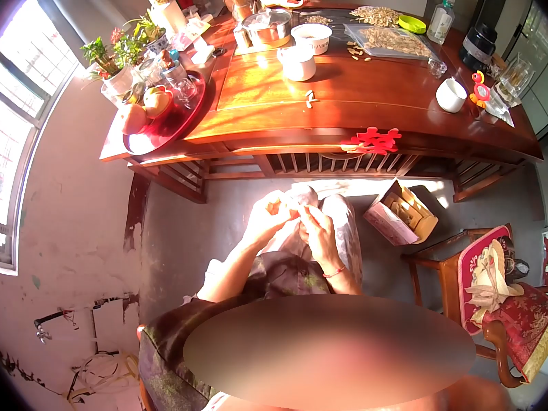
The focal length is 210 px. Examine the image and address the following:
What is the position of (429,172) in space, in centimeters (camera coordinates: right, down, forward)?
(99.1, -20.8, 106.3)

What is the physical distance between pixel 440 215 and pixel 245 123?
3.993ft

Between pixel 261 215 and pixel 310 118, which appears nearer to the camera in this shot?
pixel 261 215

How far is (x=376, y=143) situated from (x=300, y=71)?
274 millimetres

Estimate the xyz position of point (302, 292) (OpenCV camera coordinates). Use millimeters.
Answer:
(54, 167, 380)

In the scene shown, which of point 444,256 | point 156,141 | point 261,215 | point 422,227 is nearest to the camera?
point 261,215

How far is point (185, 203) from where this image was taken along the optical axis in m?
1.248

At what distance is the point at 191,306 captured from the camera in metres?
0.287

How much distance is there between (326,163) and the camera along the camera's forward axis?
1.010 meters

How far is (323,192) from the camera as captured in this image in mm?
1132

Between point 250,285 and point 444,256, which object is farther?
point 444,256

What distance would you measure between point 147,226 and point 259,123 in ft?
3.922

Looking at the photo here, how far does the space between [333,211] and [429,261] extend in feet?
1.626

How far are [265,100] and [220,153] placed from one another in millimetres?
213

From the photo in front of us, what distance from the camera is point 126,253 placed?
107.3 cm

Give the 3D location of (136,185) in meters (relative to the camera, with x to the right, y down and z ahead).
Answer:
(-0.919, -0.131, 1.185)

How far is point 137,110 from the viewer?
0.434 metres

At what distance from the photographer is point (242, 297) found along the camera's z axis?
1.246 feet

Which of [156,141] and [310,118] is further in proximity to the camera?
[156,141]

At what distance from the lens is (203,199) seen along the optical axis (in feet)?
4.022

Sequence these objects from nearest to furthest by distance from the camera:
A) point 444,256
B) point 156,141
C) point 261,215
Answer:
point 261,215 → point 156,141 → point 444,256

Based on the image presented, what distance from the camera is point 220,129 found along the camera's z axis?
480 millimetres

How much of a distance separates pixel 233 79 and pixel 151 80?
1.034 feet
